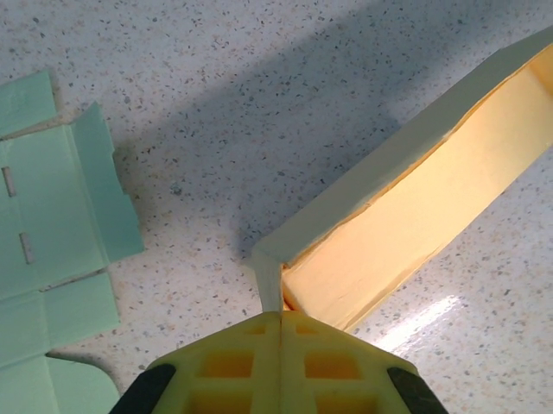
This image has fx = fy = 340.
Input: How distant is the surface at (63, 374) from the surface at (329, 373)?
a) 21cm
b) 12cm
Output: a) 21cm
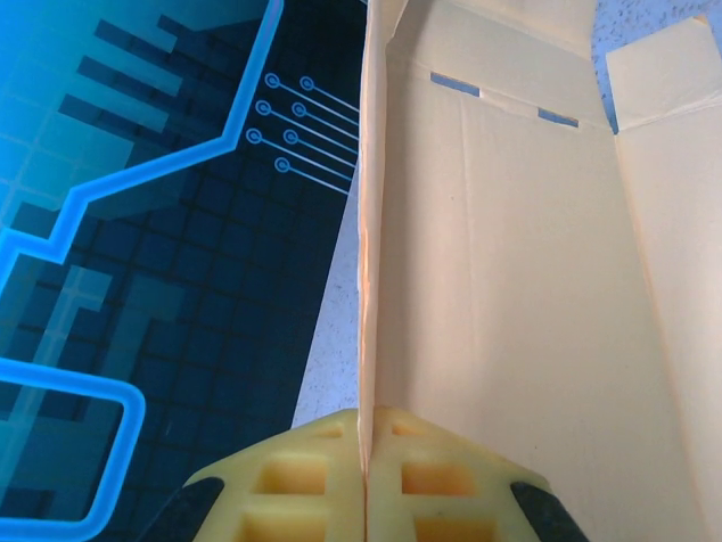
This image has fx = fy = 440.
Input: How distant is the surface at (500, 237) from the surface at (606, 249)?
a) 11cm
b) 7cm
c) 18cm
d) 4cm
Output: d) 4cm
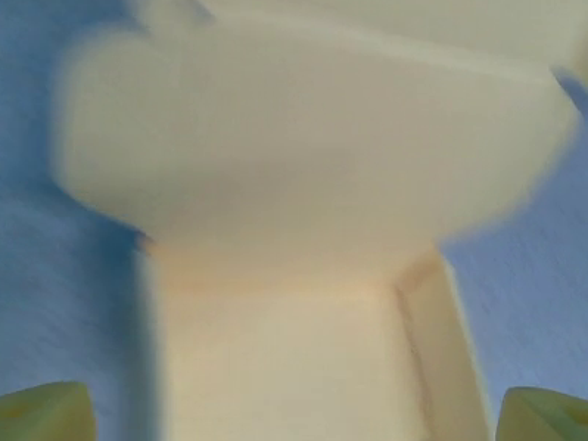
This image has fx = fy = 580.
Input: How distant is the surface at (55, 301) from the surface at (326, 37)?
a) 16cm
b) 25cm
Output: a) 16cm
